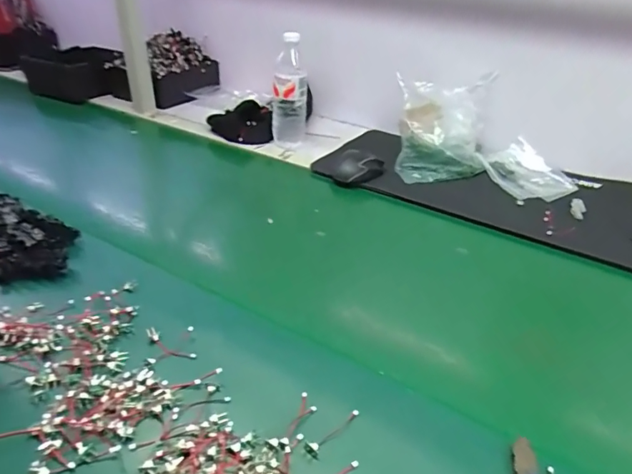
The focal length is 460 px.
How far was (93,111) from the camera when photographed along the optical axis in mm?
1138

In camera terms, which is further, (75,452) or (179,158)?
(179,158)

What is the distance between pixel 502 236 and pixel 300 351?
0.415 metres

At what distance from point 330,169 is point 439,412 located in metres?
0.527

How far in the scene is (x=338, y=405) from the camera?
44.6cm

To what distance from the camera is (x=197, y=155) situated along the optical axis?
44.12 inches

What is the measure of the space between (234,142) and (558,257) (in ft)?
2.220

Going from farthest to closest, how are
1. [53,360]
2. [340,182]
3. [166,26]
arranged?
[166,26]
[340,182]
[53,360]

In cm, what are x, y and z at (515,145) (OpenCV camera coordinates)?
(42.8, -19.5, 98.2)

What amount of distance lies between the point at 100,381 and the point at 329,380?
22.8 cm

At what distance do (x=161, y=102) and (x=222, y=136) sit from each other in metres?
0.286

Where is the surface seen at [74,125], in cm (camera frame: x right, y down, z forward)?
(-61.9, -28.7, 117.8)

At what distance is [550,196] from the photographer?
880mm

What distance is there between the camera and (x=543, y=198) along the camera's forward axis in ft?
2.849

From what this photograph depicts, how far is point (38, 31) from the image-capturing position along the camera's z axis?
1573 mm

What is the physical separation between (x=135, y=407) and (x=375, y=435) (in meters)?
0.226

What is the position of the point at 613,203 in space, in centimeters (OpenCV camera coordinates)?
(55.2, -6.3, 85.3)

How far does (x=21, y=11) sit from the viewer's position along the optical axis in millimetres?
1487

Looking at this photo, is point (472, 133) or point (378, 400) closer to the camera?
point (378, 400)

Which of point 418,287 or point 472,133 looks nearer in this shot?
point 418,287

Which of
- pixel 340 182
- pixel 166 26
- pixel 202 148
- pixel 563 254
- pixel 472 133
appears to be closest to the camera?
pixel 563 254

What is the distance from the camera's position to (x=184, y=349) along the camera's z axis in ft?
1.637

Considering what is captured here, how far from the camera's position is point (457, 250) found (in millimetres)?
755
